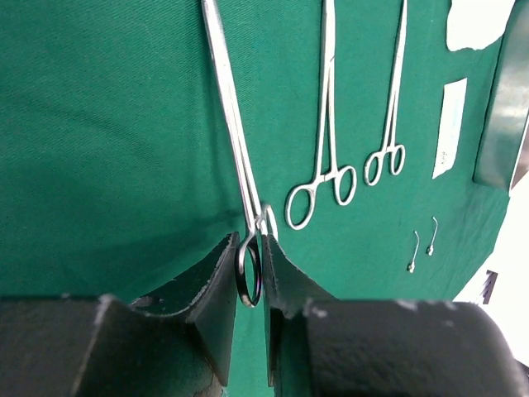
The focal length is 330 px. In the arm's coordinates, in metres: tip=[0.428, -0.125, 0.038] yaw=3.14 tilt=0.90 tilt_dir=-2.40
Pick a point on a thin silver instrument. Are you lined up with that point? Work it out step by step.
Thin silver instrument: pixel (335, 173)
Going straight down, the gripper lands at: (249, 238)
Offset right in the image ≈ 0.085 m
Offset up in the image ≈ 0.014 m
Image right, in the arm's axes = (cos(yaw), sin(yaw)) = (cos(3.14), sin(3.14)) = (-1.000, 0.002)
Image up, in the arm's axes = (-sin(yaw), cos(yaw)) = (-0.002, -1.000)
Move = offset right × image right + offset up × image up = 0.085 × (-1.000, 0.002) + 0.014 × (-0.002, -1.000) = (-0.085, -0.014) m
New position = tip + move = (0.428, -0.125) + (-0.085, -0.014) = (0.343, -0.139) m
Distance to move = √((-0.085)² + (-0.014)²) = 0.086 m
Lined up (within 0.02 m)? 0.086 ≥ 0.02, so no
